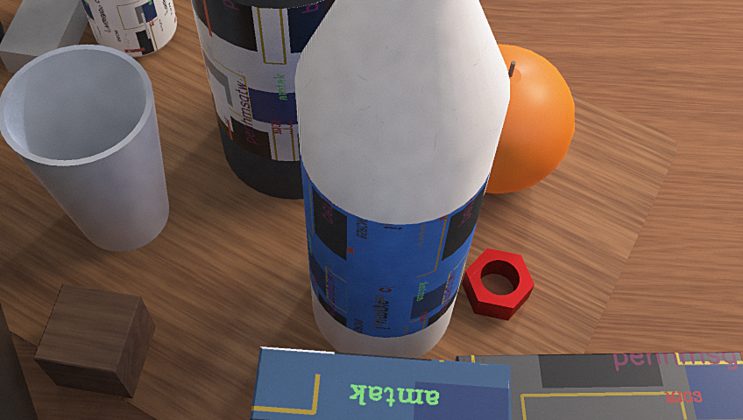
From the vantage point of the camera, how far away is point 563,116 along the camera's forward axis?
1.461 ft

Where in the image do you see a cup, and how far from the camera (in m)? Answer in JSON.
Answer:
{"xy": [85, 122], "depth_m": 0.447}

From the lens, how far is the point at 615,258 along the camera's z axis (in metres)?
0.475

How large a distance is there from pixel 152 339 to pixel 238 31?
0.566 ft

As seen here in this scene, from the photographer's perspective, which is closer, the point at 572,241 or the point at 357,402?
the point at 357,402

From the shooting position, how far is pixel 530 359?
372 millimetres

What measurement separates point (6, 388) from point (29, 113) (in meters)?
0.132

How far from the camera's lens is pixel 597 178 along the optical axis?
502mm

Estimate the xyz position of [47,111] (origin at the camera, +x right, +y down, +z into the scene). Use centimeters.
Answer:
(-16.3, -5.0, 42.5)

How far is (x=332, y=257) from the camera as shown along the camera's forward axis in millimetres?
353

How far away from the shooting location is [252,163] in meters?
0.465

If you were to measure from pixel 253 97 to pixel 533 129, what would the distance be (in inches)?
5.65

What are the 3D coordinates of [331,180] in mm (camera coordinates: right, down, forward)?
(-14, -10, 300)

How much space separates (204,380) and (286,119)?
0.458 feet

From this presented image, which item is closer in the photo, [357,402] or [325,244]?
[357,402]

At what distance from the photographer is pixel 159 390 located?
1.407 feet

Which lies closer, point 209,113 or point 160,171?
point 160,171

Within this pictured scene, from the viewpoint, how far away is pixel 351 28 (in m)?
0.258
